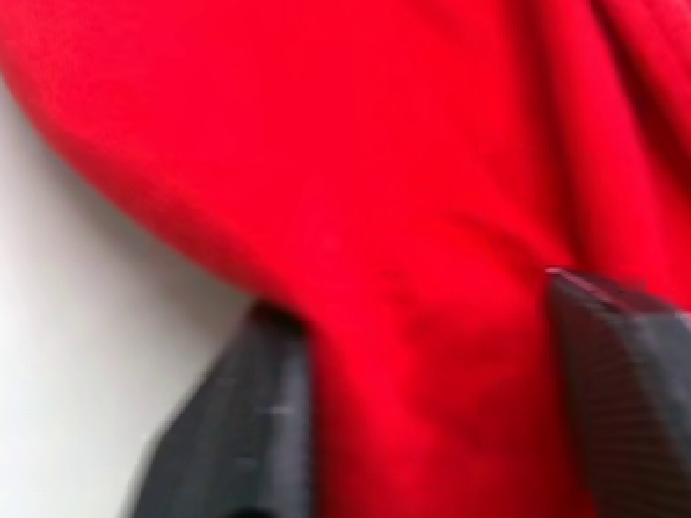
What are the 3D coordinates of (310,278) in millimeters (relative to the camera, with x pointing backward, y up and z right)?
(-84, -2, -4)

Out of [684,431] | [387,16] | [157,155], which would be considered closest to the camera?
[684,431]

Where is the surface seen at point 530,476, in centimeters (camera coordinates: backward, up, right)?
(-8.5, -2.7, 2.3)

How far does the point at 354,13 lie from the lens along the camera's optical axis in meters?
0.117

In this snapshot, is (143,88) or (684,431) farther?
(143,88)

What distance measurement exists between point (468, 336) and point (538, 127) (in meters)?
0.041

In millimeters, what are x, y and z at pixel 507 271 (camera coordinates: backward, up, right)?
(-99, -2, 23)

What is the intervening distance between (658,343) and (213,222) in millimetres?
50

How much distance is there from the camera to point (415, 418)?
0.083 metres

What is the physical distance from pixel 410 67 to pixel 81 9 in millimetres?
51

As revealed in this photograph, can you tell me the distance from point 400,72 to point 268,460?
0.073 metres

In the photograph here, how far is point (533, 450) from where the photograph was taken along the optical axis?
8.6cm

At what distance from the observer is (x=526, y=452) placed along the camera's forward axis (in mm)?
86

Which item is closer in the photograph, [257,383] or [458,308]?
[257,383]

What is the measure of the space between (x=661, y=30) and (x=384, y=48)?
49 mm

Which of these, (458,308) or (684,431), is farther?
(458,308)

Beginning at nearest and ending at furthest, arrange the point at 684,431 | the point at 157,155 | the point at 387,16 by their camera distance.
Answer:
the point at 684,431, the point at 157,155, the point at 387,16

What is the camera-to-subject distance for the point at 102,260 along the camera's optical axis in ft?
0.328

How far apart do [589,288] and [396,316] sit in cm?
2.4

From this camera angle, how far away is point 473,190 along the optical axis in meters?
0.106

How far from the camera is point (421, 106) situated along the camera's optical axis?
112 mm

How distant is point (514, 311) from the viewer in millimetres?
94

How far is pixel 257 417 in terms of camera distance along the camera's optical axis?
6.5 centimetres
